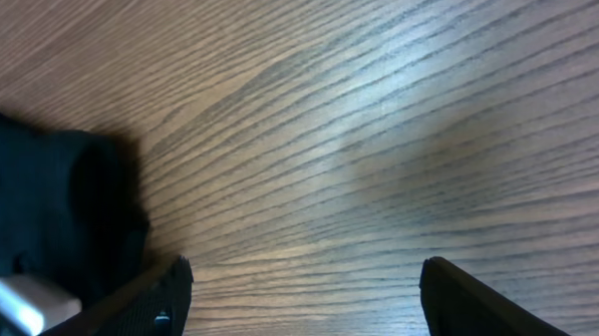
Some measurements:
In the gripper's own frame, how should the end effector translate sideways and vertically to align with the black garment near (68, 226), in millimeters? 169 mm to the left, 71 mm down.
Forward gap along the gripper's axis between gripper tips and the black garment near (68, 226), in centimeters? Roughly 11.4 cm.
